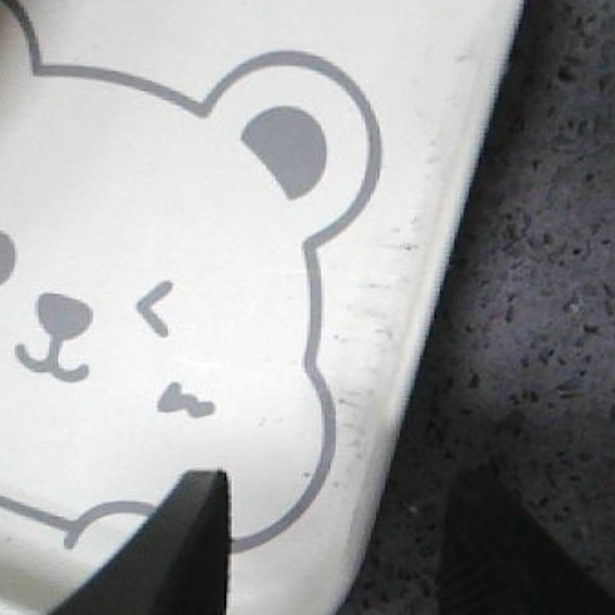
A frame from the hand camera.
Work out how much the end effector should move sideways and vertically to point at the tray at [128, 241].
0.04 m to the left, 0.02 m up
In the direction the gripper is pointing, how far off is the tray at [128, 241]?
0.06 m
